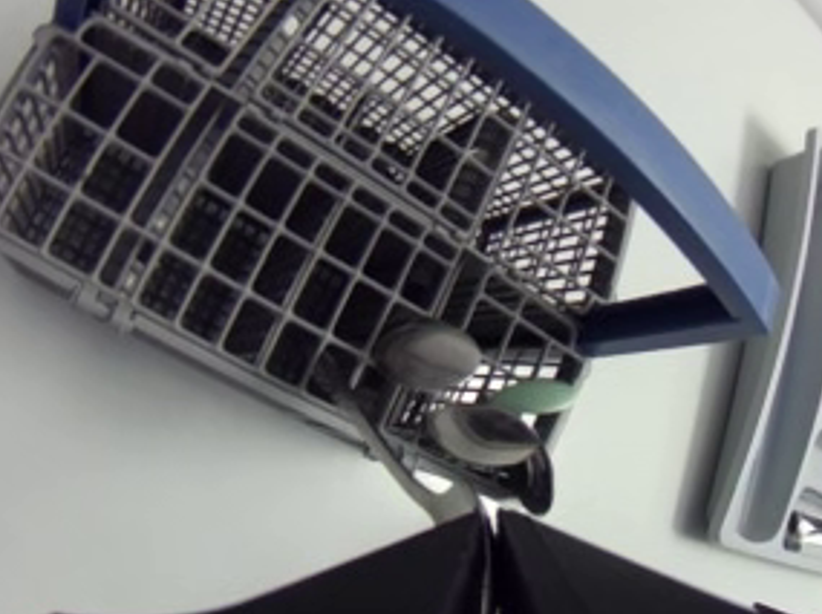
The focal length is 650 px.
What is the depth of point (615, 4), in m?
0.438
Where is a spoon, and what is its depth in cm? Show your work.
Location: (428, 356)
Edge pixels: (376, 357), (483, 357)
Span in pixels = 483 - 376 = 107 px
Actual span ≈ 3.6 cm
Depth = focal length * actual span / span in pixels = 650 * 3.6 / 107 = 21.9 cm
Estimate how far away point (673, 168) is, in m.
0.141
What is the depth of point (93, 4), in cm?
13.5
